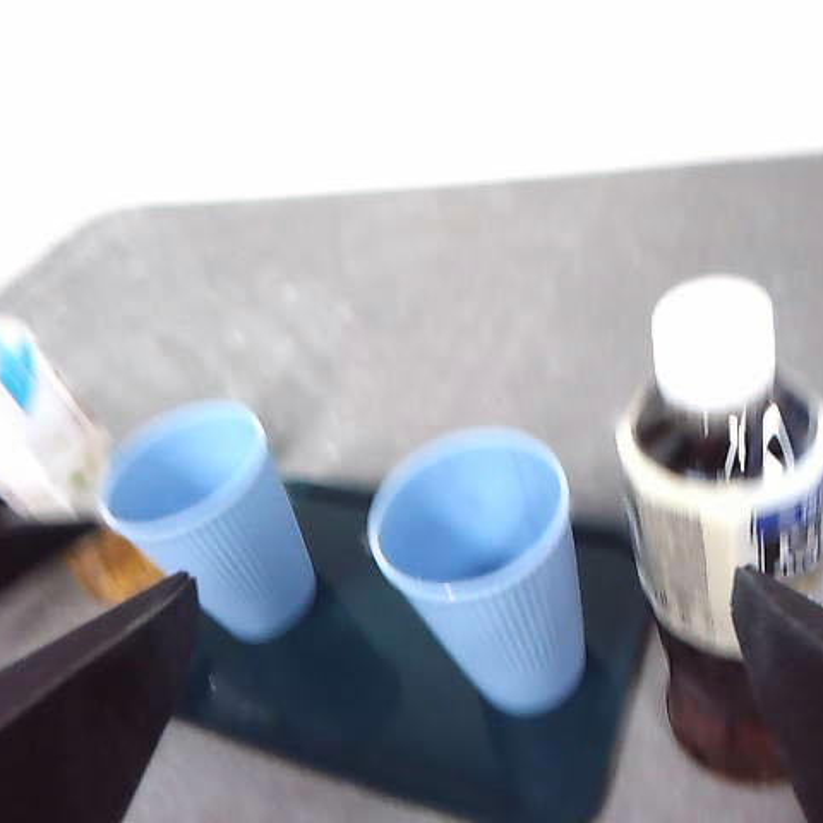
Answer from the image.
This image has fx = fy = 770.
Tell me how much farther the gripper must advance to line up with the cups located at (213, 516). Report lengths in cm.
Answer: 20.6 cm
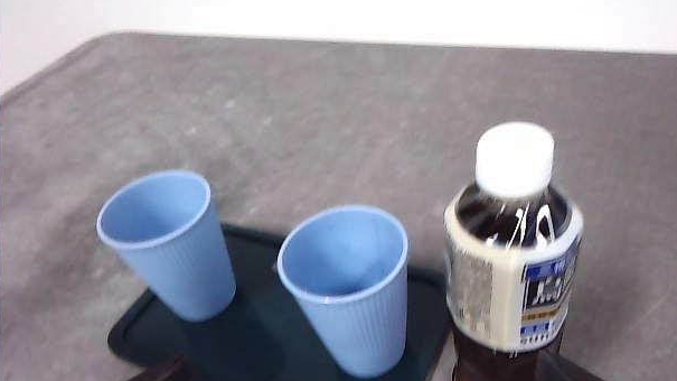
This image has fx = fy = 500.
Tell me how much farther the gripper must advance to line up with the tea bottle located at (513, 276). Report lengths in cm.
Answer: 9.6 cm
